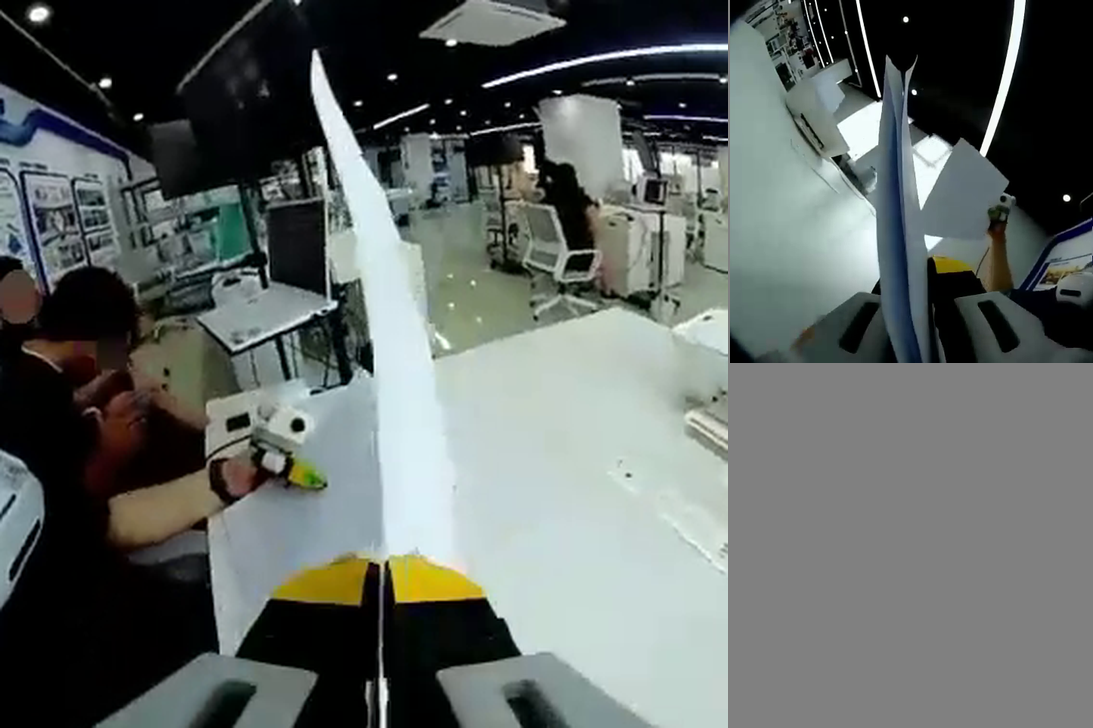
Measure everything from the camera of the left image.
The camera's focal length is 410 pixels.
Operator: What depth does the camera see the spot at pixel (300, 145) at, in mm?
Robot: 751 mm
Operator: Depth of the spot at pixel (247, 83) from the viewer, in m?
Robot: 0.708 m
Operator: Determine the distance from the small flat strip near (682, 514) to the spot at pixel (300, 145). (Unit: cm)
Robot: 93.8 cm
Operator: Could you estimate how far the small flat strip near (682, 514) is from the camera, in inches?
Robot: 15.4 in
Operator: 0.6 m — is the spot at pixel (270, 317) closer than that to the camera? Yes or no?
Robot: no
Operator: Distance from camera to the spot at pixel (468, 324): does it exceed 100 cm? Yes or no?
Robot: yes
